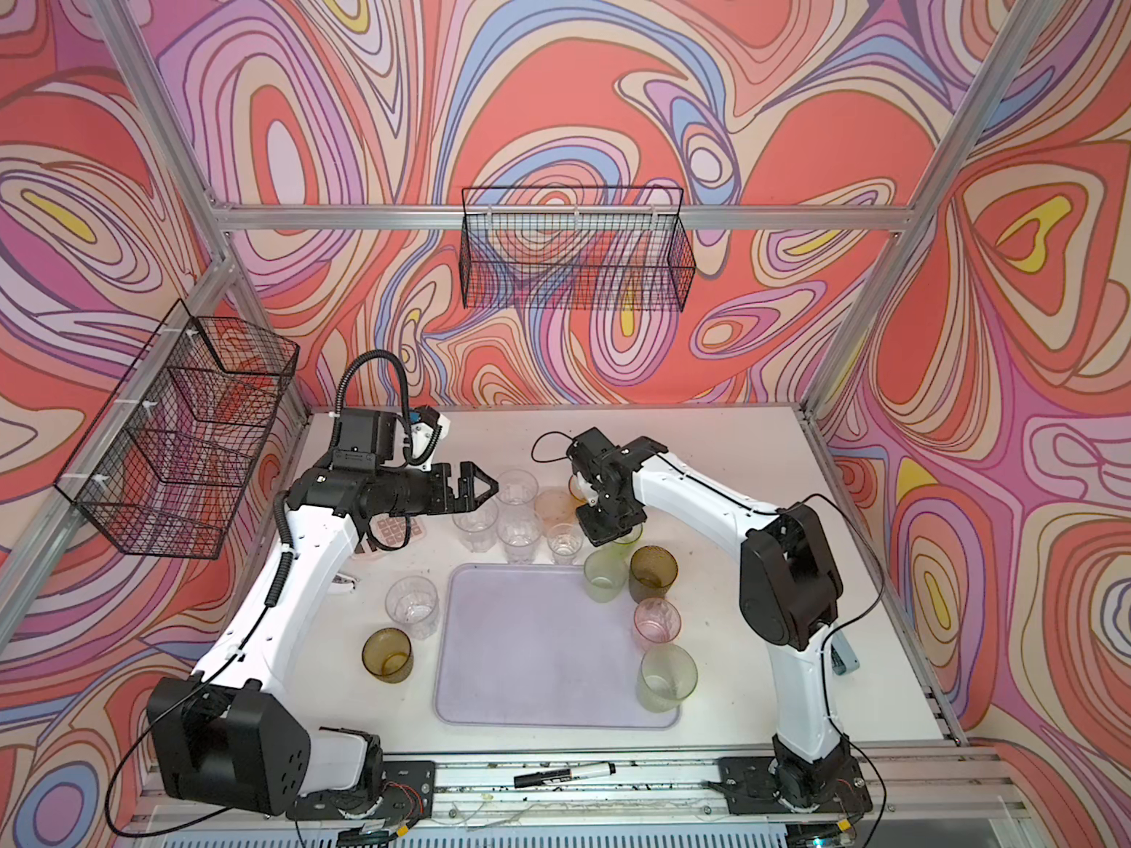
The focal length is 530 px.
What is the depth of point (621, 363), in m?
1.190
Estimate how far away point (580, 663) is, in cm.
87.9
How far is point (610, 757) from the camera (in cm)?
78.3
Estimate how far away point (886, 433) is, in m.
1.013
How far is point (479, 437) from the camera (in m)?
1.270
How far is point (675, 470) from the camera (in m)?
0.657
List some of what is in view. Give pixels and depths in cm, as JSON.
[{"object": "pale green frosted large cup", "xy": [667, 674], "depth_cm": 83.7}, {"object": "peach transparent cup", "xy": [552, 506], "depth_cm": 100.6}, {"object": "clear cup near tray", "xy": [413, 601], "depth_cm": 91.6}, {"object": "clear cup", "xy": [519, 529], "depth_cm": 100.5}, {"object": "dark amber cup", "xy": [388, 654], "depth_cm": 85.7}, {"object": "clear cup", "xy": [517, 488], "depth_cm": 104.8}]
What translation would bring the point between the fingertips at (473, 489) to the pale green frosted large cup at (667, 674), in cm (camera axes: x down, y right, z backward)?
29.3, 29.9, -5.2
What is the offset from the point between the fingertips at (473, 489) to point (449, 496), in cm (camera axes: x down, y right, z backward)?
0.3, -2.0, 9.9
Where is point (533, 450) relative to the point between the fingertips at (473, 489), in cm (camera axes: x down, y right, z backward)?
-5.9, 8.9, -3.4
